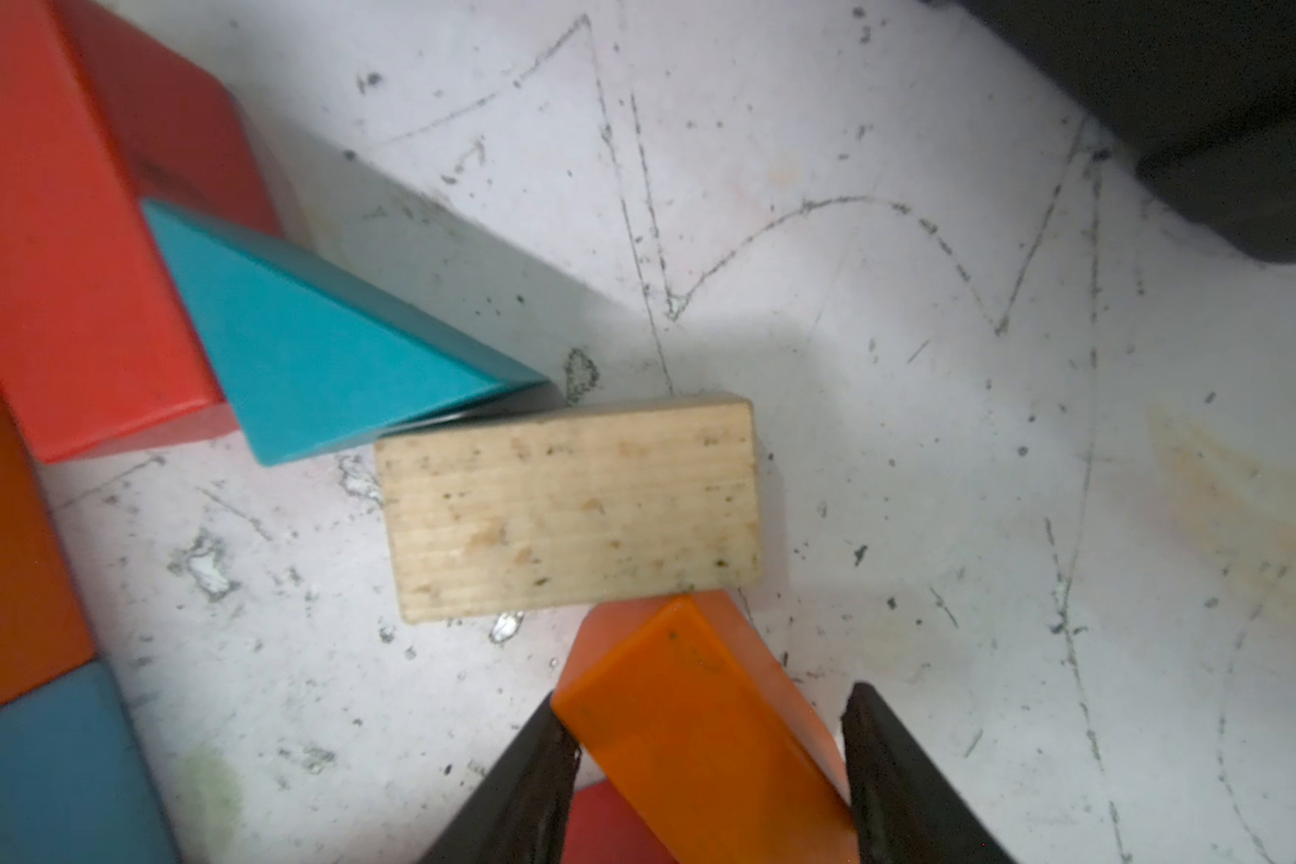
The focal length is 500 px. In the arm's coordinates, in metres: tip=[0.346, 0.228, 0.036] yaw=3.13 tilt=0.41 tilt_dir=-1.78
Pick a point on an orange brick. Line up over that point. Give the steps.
Orange brick: at (691, 774)
Going straight down, the gripper lands at: (705, 720)
Offset right in the picture ≈ -0.003 m
Offset up in the picture ≈ -0.004 m
Picture right, in the arm's axes = (cos(yaw), sin(yaw)) = (cos(3.13), sin(3.13)) = (-1.000, 0.012)
Picture up, in the arm's axes = (-sin(yaw), cos(yaw)) = (-0.012, -1.000)
Move = offset right · picture right + offset up · picture up = -0.003 · (-1.000, 0.012) + (-0.004) · (-0.012, -1.000) = (0.003, 0.004) m
New position = tip + move = (0.346, 0.228) + (0.003, 0.004) = (0.349, 0.232) m
Length of the move = √(0.003² + 0.004²) = 0.005 m
Lined up already (within 0.02 m)? 0.005 < 0.02, so yes
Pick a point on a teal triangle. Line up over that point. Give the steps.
Teal triangle: at (322, 346)
Going straight down, the gripper lands at: (705, 720)
Offset right in the picture ≈ -0.060 m
Offset up in the picture ≈ 0.063 m
Picture right, in the arm's axes = (cos(yaw), sin(yaw)) = (cos(3.13), sin(3.13)) = (-1.000, 0.012)
Picture up, in the arm's axes = (-sin(yaw), cos(yaw)) = (-0.012, -1.000)
Move = offset right · picture right + offset up · picture up = -0.060 · (-1.000, 0.012) + 0.063 · (-0.012, -1.000) = (0.059, -0.064) m
New position = tip + move = (0.346, 0.228) + (0.059, -0.064) = (0.405, 0.164) m
Length of the move = √(0.059² + (-0.064)²) = 0.087 m
Lined up already (within 0.02 m)? 0.087 ≥ 0.02, so no
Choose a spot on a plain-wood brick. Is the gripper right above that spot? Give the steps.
Plain-wood brick: at (571, 511)
Going straight down, the gripper lands at: (705, 720)
Offset right in the picture ≈ -0.023 m
Offset up in the picture ≈ 0.040 m
Picture right, in the arm's axes = (cos(yaw), sin(yaw)) = (cos(3.13), sin(3.13)) = (-1.000, 0.012)
Picture up, in the arm's axes = (-sin(yaw), cos(yaw)) = (-0.012, -1.000)
Move = offset right · picture right + offset up · picture up = -0.023 · (-1.000, 0.012) + 0.040 · (-0.012, -1.000) = (0.023, -0.040) m
New position = tip + move = (0.346, 0.228) + (0.023, -0.040) = (0.369, 0.188) m
Length of the move = √(0.023² + (-0.040)²) = 0.046 m
Lined up (within 0.02 m)? 0.046 ≥ 0.02, so no
